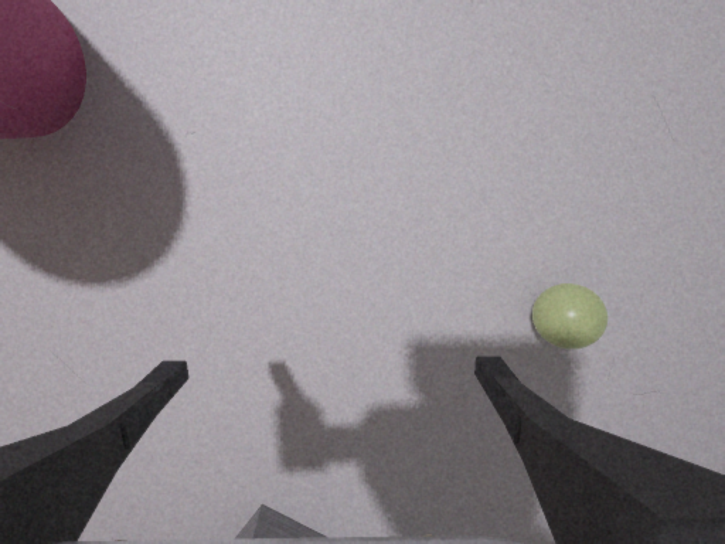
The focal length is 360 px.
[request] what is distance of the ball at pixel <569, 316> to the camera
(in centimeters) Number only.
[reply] 15.5
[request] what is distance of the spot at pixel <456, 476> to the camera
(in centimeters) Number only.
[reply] 21.2
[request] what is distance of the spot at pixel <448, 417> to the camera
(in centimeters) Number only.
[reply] 20.1
